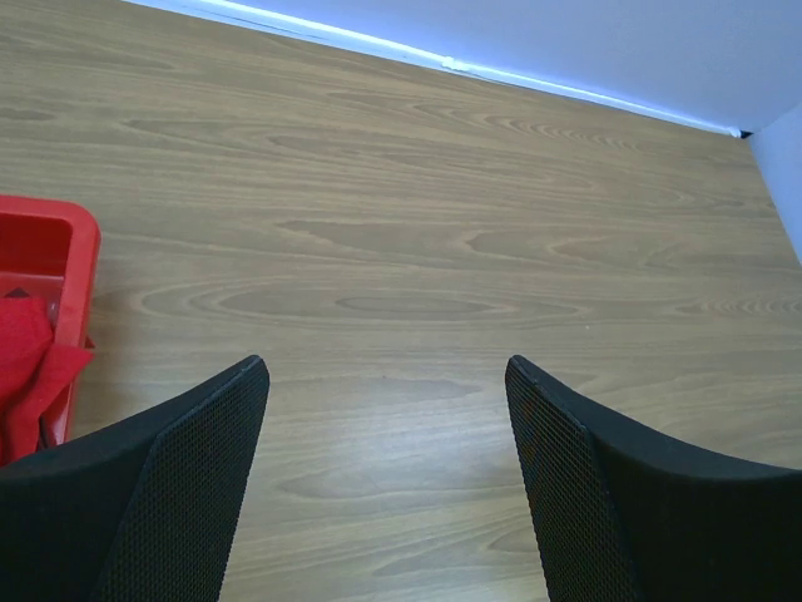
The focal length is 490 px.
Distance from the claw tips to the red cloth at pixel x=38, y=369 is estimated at 9.1 inches.
